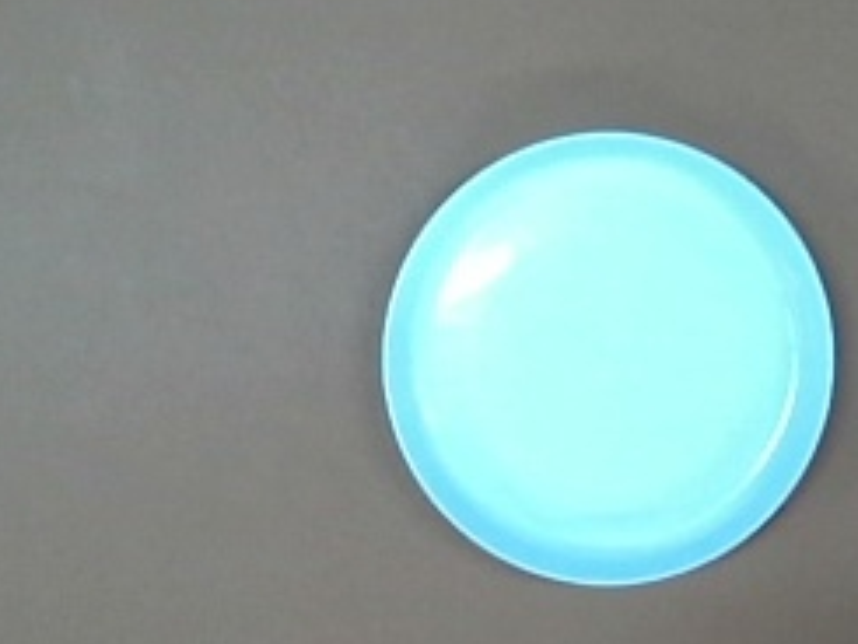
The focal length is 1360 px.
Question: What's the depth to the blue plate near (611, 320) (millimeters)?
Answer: 571 mm

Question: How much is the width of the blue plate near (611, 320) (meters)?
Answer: 0.19 m

